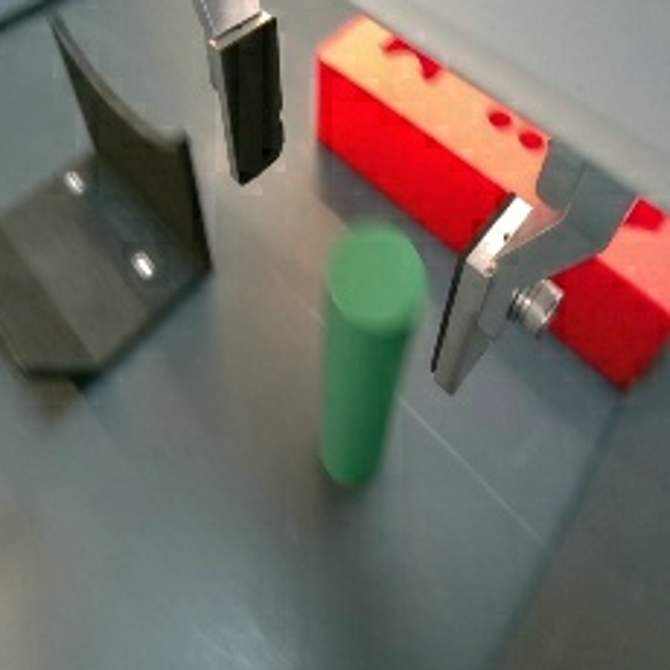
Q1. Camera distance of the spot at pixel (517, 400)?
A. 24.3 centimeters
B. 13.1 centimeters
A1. A

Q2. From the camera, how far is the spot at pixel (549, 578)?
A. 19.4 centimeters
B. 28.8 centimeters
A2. A

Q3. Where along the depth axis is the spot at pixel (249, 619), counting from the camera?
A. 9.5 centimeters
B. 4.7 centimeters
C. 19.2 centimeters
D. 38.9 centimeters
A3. C

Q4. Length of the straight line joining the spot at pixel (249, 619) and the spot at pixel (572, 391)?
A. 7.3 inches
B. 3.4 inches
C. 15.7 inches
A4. A

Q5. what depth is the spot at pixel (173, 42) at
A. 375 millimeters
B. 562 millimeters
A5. A

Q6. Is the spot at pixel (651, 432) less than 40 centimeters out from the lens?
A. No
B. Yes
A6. B

